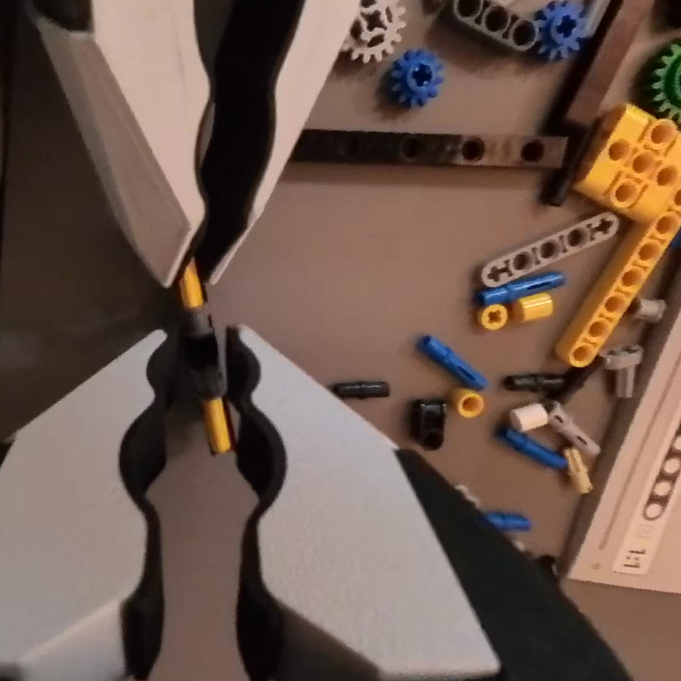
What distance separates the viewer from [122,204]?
113 millimetres

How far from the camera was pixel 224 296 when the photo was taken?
0.17m

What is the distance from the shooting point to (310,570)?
0.07 meters

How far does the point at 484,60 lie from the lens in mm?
175

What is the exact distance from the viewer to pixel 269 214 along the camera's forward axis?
0.556 feet

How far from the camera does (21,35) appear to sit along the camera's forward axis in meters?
0.14

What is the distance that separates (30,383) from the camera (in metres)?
0.16

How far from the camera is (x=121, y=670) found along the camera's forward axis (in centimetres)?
6.6

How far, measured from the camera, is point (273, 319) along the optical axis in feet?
0.58
